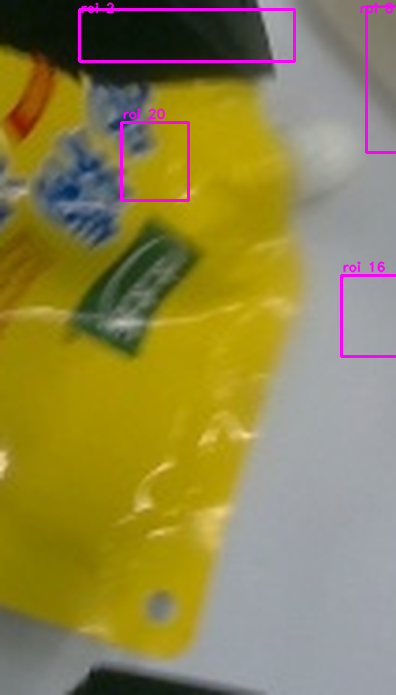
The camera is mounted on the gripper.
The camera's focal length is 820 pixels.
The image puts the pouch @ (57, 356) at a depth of 178 millimeters.
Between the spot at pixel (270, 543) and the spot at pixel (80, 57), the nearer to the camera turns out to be the spot at pixel (80, 57).
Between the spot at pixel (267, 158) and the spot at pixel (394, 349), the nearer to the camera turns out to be the spot at pixel (267, 158).
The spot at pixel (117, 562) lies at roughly 179 millimeters from the camera.
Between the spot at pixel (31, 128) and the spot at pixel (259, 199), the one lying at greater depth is the spot at pixel (259, 199).
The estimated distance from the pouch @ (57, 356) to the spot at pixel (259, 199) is 65 millimeters.
